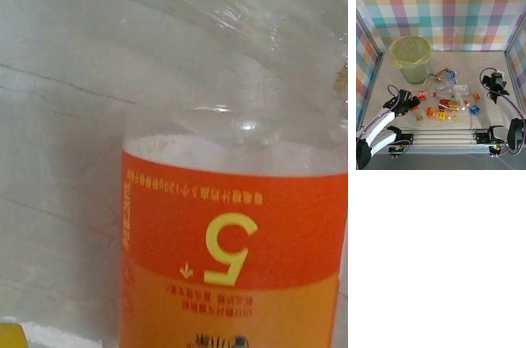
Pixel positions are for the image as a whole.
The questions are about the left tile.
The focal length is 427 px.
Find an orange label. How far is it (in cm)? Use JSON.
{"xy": [236, 293], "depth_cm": 8.6}
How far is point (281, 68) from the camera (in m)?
0.15
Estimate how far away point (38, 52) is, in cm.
12.0
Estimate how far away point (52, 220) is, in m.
0.13
